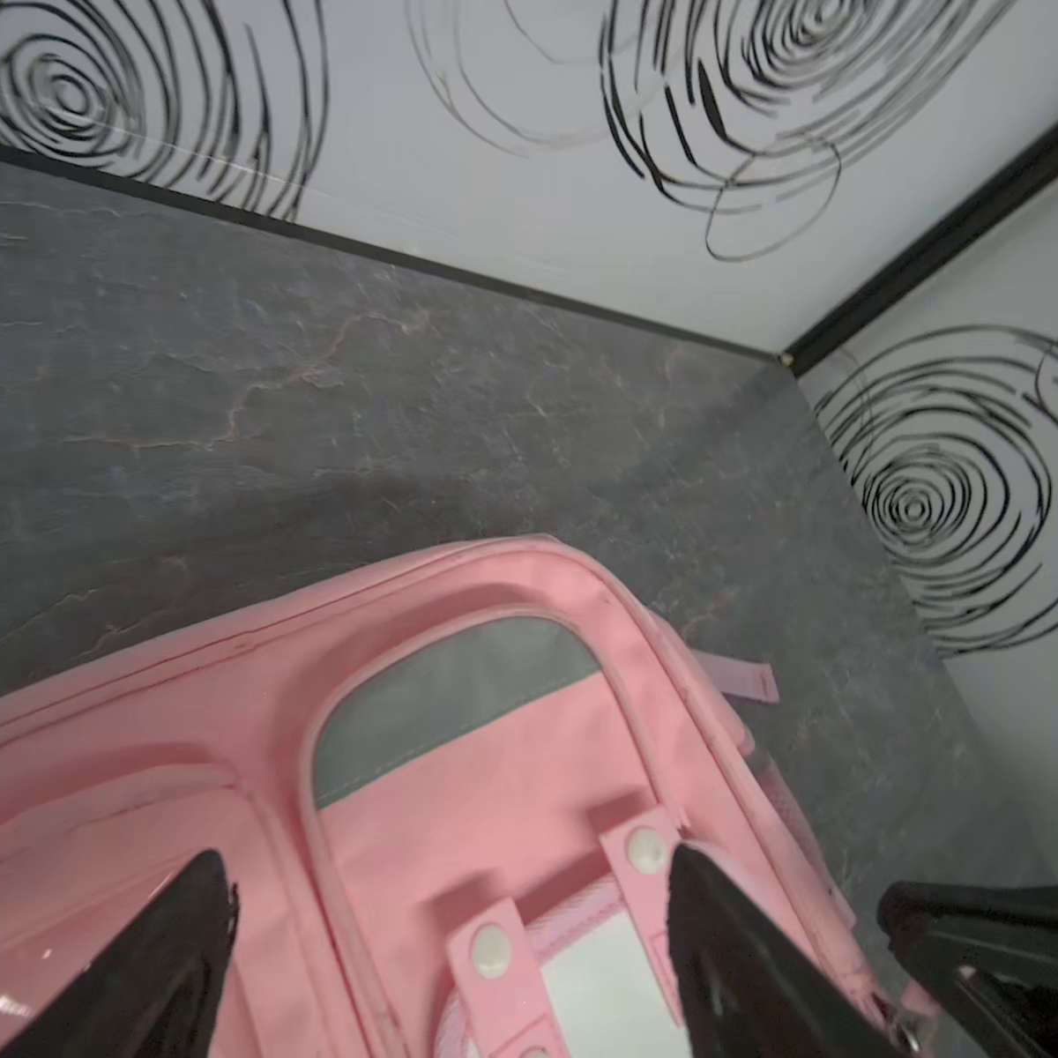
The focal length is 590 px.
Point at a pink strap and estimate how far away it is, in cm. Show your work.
Pixel: (490, 957)
Endpoints: (463, 1001), (540, 976)
Size in the image = sqrt((540 - 463)^2 + (1001 - 976)^2) = 81 px
Physical size: about 2.4 cm
Distance = focal length * physical size / size in the image = 590 * 2.4 / 81 = 17.5 cm
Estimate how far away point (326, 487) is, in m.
0.340
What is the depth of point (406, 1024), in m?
0.171
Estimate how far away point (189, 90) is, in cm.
37.4
